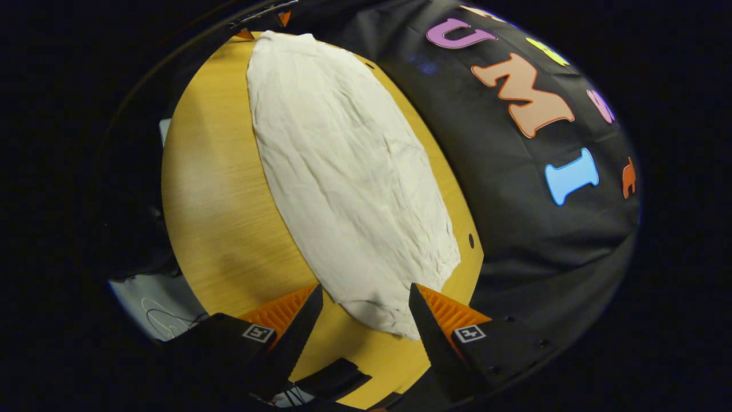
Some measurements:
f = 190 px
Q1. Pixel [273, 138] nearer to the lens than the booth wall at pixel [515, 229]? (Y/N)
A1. Y.

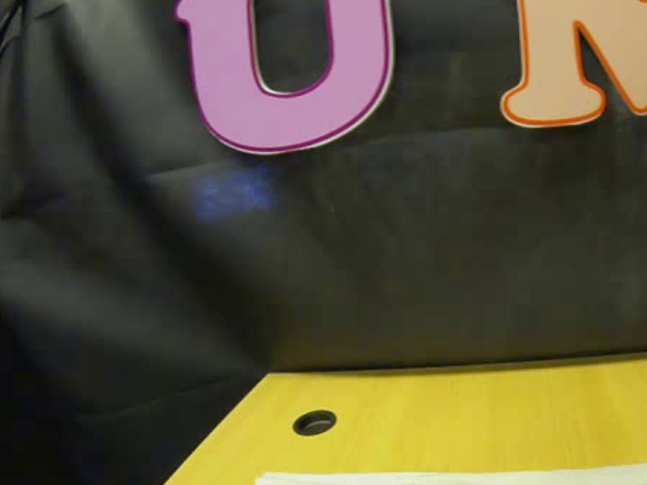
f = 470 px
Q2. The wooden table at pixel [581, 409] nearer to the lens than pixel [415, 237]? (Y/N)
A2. Y.

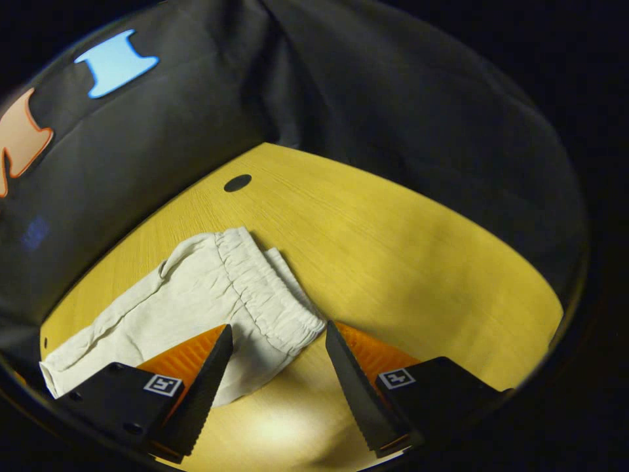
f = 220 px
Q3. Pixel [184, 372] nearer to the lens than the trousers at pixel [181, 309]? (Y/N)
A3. Y.

